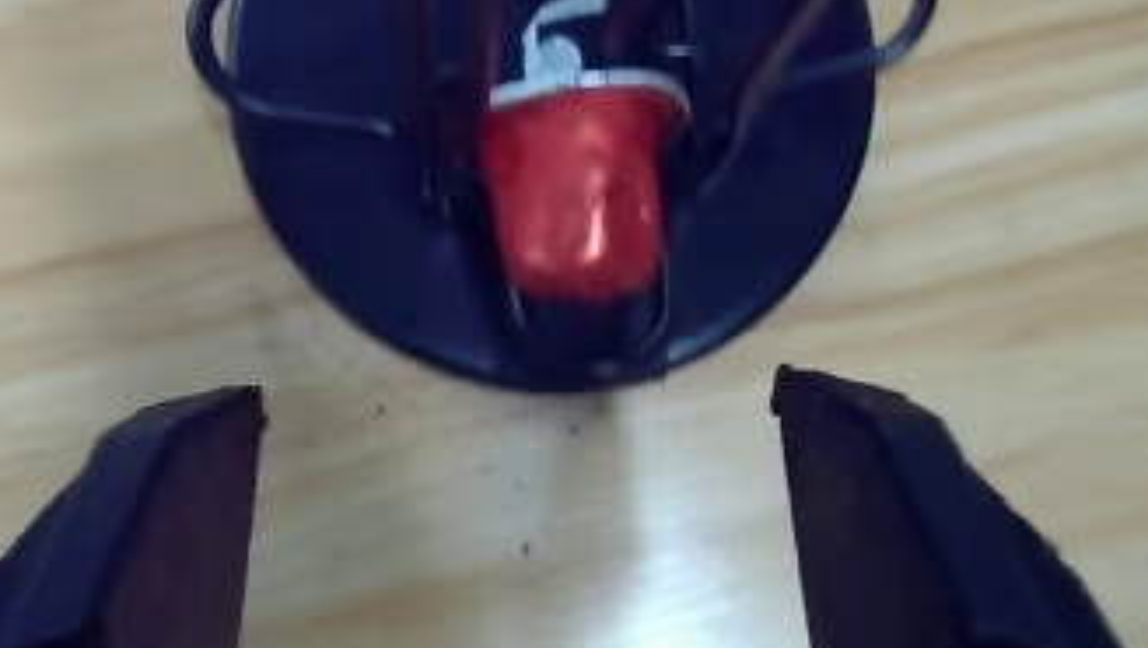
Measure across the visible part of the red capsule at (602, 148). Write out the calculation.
Real size ≈ 2.8 cm
Opposite edges: (481, 129), (671, 160)
Size in pixels = √((671 - 481)² + (160 - 129)²) = 193 px
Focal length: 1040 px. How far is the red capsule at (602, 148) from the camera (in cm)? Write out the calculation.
Distance from the camera = focal length · real size / size in pixels = 1040 · 2.8 / 193 = 15.1 cm
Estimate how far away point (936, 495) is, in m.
0.087
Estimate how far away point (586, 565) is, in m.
0.180
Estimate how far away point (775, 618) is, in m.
0.182
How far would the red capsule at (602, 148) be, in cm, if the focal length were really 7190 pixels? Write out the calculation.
Distance from the camera = focal length · real size / size in pixels = 7190 · 2.8 / 193 = 104.3 cm
